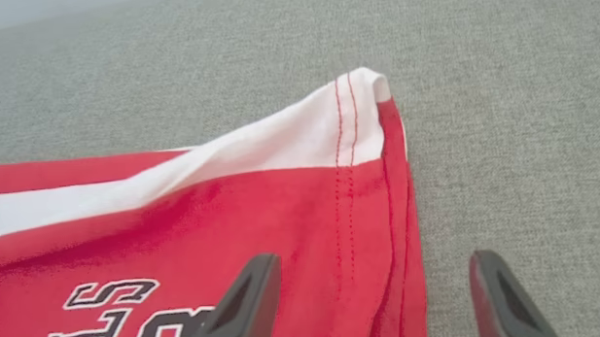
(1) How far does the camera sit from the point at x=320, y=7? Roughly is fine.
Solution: 31 centimeters
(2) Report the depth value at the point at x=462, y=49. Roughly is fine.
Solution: 24 centimeters
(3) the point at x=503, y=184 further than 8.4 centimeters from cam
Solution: yes
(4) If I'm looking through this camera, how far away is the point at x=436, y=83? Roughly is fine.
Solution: 23 centimeters
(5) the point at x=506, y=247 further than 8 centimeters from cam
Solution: yes
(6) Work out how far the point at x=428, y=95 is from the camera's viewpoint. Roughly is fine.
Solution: 22 centimeters
